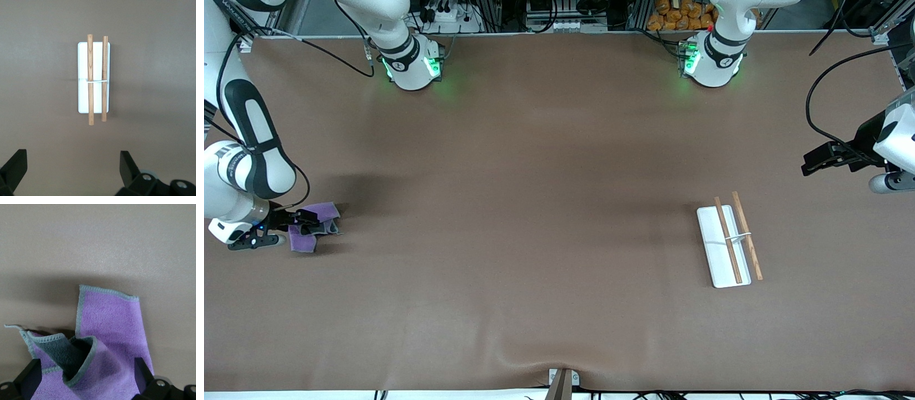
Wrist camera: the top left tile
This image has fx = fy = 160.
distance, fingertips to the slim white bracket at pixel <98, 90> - 0.37 meters
